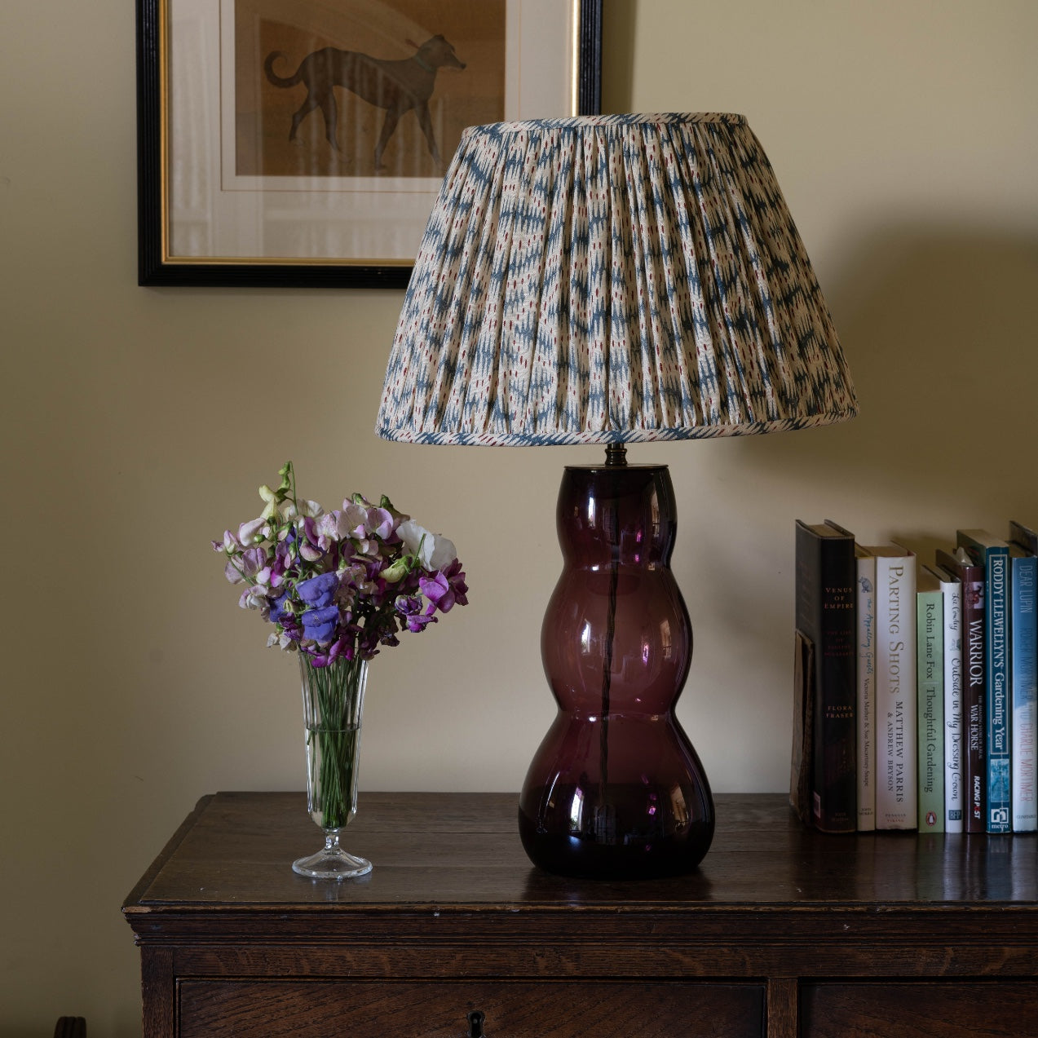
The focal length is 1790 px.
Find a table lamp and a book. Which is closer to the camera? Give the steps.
Table lamp: at (611, 364), depth: about 117.8 cm
Book: at (831, 669), depth: about 143.6 cm
Depths: 117.8 < 143.6
Closer to the camera: table lamp
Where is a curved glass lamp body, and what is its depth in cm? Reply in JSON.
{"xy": [616, 691], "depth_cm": 135.1}
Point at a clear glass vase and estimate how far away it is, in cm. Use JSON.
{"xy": [333, 761], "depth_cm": 135.5}
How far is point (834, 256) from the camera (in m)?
1.570
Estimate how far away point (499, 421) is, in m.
1.191
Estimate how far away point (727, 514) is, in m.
1.592
